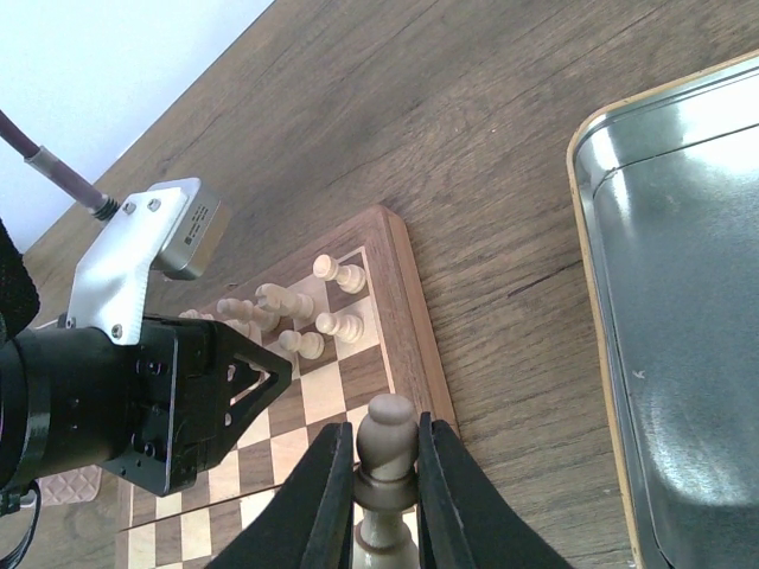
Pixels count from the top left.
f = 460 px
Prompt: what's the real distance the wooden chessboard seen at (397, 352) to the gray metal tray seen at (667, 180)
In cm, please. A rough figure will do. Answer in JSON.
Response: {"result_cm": 15}

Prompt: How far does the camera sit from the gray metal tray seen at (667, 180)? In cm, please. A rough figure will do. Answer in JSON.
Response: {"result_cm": 21}

